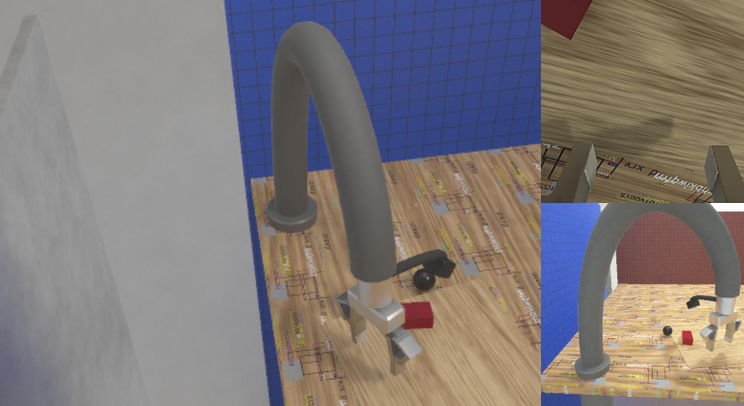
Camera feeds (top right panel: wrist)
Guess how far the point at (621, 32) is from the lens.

~11.5 cm

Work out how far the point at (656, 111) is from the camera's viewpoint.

~15.0 cm

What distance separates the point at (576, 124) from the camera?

~15.5 cm

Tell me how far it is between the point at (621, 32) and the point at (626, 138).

~8.2 cm

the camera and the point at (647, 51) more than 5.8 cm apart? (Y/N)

Y

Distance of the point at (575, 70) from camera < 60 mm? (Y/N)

N

